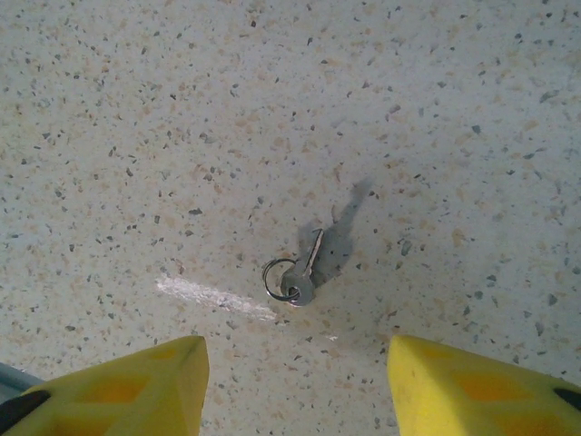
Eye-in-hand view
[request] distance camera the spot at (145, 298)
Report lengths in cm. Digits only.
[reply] 15.0
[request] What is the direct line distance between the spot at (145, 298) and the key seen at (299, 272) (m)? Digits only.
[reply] 0.069
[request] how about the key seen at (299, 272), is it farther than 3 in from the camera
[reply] yes
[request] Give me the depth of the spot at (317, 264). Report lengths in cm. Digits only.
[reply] 12.9
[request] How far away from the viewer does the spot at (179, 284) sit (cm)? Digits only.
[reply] 14.5
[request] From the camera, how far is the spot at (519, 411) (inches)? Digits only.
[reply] 2.3
